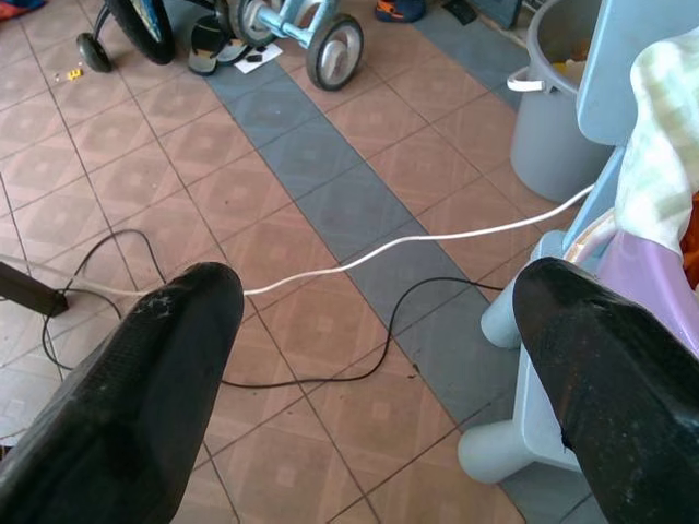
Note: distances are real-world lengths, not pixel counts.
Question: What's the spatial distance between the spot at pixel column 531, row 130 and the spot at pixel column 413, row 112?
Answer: 31.4 cm.

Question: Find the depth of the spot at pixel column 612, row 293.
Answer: 7.7 cm.

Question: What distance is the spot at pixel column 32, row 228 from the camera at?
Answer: 102.0 cm.

